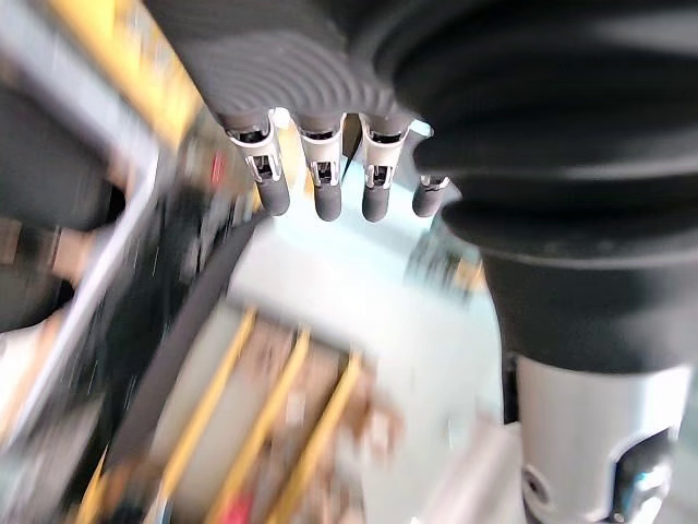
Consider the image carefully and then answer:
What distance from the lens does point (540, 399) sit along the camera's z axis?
0.238 ft

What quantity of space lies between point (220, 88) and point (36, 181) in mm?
366

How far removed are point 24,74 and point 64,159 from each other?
0.310 ft

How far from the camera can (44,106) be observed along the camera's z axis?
0.28 metres

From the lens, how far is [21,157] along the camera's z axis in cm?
28.0

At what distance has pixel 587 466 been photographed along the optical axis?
0.07 meters

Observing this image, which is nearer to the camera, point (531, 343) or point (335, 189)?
point (531, 343)

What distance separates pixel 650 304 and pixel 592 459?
3.3 centimetres

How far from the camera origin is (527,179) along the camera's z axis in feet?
0.18

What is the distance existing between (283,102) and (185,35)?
0.077 ft

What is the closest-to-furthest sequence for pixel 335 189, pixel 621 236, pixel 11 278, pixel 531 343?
pixel 621 236
pixel 531 343
pixel 335 189
pixel 11 278

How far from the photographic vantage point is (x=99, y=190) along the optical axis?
1.314 feet

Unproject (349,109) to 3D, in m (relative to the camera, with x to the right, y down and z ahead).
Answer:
(-0.003, -0.041, 0.083)

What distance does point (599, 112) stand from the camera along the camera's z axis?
0.04 metres

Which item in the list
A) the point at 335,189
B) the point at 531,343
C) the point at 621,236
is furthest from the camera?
the point at 335,189

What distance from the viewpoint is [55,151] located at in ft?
1.03

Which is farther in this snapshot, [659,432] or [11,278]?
[11,278]

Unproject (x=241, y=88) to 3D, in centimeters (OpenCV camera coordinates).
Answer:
(-2.7, -4.3, 7.6)

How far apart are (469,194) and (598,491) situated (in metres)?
0.07

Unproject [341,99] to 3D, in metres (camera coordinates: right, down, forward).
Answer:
(-0.004, -0.041, 0.077)

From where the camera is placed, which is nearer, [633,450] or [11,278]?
[633,450]

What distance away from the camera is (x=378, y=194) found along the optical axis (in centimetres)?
15.9

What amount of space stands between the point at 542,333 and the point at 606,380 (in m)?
0.01
